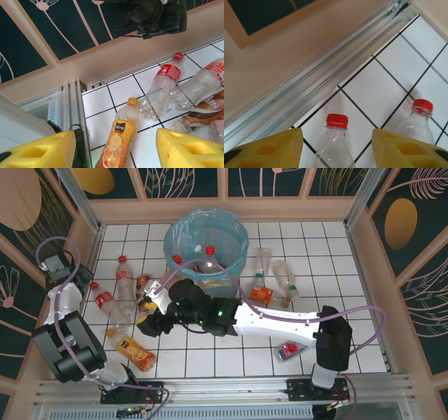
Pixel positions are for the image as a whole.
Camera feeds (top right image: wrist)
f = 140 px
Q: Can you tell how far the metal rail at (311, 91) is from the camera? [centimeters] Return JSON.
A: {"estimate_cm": 23.3}
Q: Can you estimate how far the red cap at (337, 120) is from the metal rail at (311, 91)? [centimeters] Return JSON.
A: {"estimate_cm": 7.4}
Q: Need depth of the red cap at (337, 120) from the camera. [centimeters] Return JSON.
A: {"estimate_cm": 18.3}
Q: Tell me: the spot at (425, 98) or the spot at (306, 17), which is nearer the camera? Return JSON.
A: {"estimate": "spot at (306, 17)"}
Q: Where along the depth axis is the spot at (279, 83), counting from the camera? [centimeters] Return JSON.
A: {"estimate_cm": 22.9}
